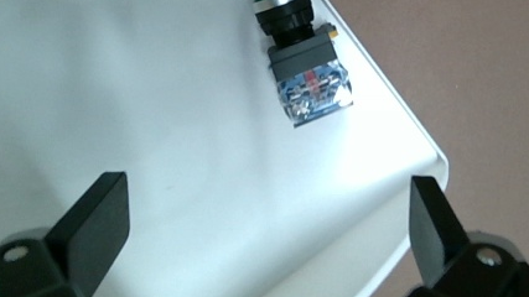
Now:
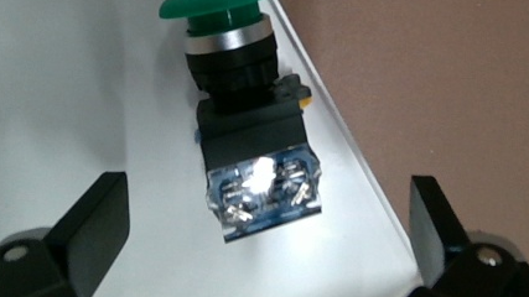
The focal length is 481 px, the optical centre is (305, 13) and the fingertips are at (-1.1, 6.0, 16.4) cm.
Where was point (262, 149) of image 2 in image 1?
[309, 66]
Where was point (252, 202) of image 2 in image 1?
[307, 100]
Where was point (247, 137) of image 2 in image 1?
[299, 60]
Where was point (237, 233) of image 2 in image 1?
[301, 121]
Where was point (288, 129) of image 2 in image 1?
[324, 52]
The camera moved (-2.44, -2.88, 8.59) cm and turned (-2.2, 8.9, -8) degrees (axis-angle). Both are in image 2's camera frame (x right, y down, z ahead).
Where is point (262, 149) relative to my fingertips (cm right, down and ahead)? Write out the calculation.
In image 1: (309, 66)
Lens distortion: small
Without the rotation = (309, 66) rotated by (2.2, -8.9, 8) degrees = (228, 43)
Disparity in y = 43 − 149 = -106 px
Pixels from centre = 43 − 13 = 30 px
Depth = (focal length × move down − pixels from centre × move ahead) ÷ disparity = (481 × (-2.88) − 30 × 8.59) ÷ (-106) = (-1385.28 − 257.7) ÷ (-106) = -1642.98 ÷ (-106) = 15.5 cm
Right of the camera = (x − centre x) × depth ÷ focal length = (262 − 305) × 15.5 ÷ 481 = -1.4 cm
Down from the camera = (y − centre y) × depth ÷ focal length = (149 − 13) × 15.5 ÷ 481 = 4.4 cm
From the fingertips = (right, down, depth) − fingertips = (-1.4, 4.4, 15.5) − (-1.1, 6.0, 16.4) = (-0.3, -1.6, -0.9) cm
Between the fingers? maybe
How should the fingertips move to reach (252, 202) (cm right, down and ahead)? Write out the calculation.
In image 1: (307, 100)
Lens distortion: small
Without the rotation = (307, 100) rotated by (2.2, -8.9, 8) degrees = (221, 76)
Disparity in y = 76 − 202 = -126 px
Pixels from centre = 76 − 13 = 63 px
Depth = (focal length × move down − pixels from centre × move ahead) ÷ disparity = (481 × (-2.88) − 63 × 8.59) ÷ (-126) = (-1385.28 − 541.17) ÷ (-126) = -1926.45 ÷ (-126) = 15.3 cm
Right of the camera = (x − centre x) × depth ÷ focal length = (252 − 305) × 15.3 ÷ 481 = -1.7 cm
Down from the camera = (y − centre y) × depth ÷ focal length = (202 − 13) × 15.3 ÷ 481 = 6.0 cm
From the fingertips = (right, down, depth) − fingertips = (-1.7, 6.0, 15.3) − (-1.1, 6.0, 16.4) = (-0.6, 0.0, -1.1) cm
Between the fingers? yes
